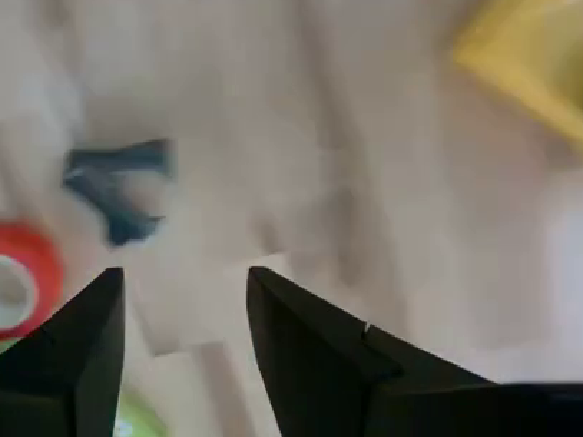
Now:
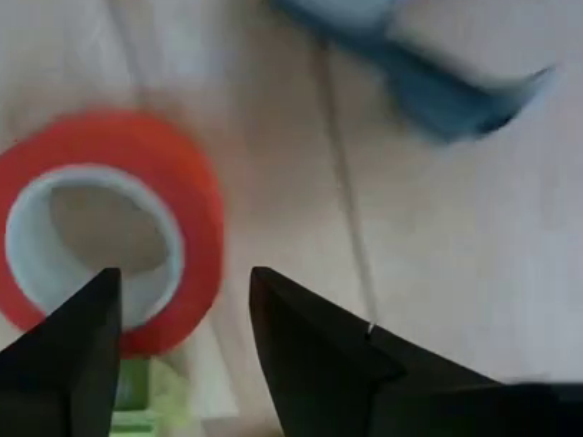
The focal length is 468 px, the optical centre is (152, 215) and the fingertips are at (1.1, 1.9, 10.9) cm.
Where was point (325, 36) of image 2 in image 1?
[87, 196]
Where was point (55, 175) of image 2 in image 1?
out of view
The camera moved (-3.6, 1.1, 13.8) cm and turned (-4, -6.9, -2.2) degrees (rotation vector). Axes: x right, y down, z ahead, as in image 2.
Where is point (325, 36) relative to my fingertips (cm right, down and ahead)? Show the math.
In image 1: (87, 196)
Lens distortion: small
Corrected for the turn = (87, 196) rotated by (4, 6.9, 2.2) degrees = (145, 162)
Parallax in x = 145 − 325 = -180 px
Pixels from centre = 145 − 152 = -7 px
Depth = (focal length × move right − pixels from centre × move ahead) ÷ parallax = (468 × (-3.6) − (-7) × 13.8) ÷ (-180) = (-1684.8 − (-96.6)) ÷ (-180) = -1588.2 ÷ (-180) = 8.8 cm
Right of the camera = (x − centre x) × depth ÷ focal length = (325 − 152) × 8.8 ÷ 468 = 3.3 cm
Down from the camera = (y − centre y) × depth ÷ focal length = (36 − 215) × 8.8 ÷ 468 = -3.4 cm
From the fingertips = (right, down, depth) − fingertips = (3.3, -3.4, 8.8) − (1.1, 1.9, 10.9) = (2.2, -5.3, -2.1) cm
Between the fingers? no
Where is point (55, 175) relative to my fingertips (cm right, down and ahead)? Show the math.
In image 1: out of view, so can't triangulate
Depth by eye ≈ 10.9 cm
Right of the camera = (x − centre x) × depth ÷ focal length = (55 − 152) × 10.9 ÷ 468 = -2.3 cm
Down from the camera = (y − centre y) × depth ÷ focal length = (175 − 215) × 10.9 ÷ 468 = -0.9 cm
From the fingertips = (right, down, depth) − fingertips = (-2.3, -0.9, 10.9) − (1.1, 1.9, 10.9) = (-3.4, -2.8, 0.0) cm
Between the fingers? no
